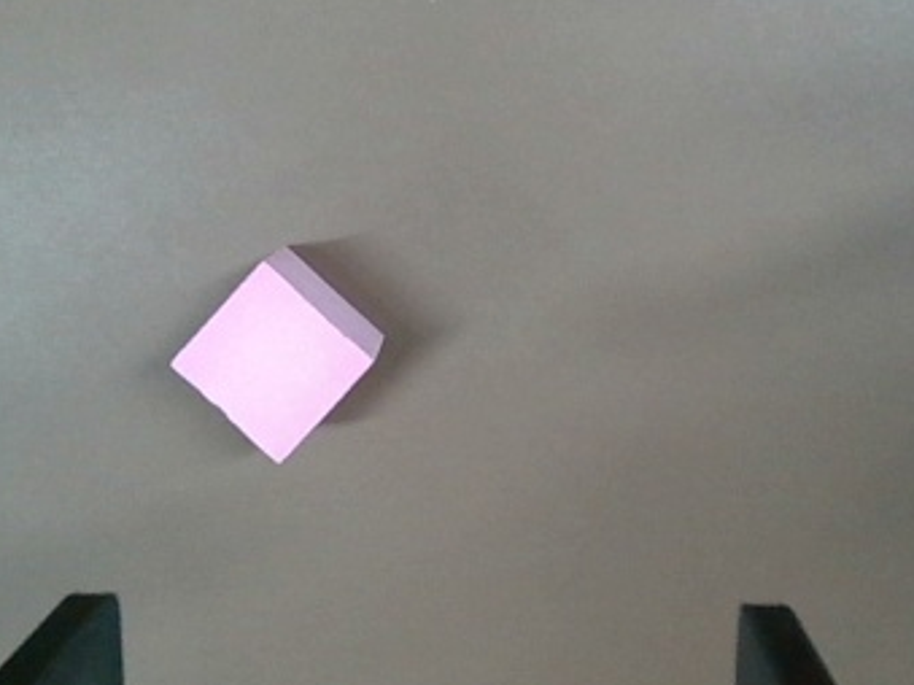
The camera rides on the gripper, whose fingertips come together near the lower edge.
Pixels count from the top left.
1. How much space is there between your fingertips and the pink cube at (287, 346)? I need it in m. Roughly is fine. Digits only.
0.28
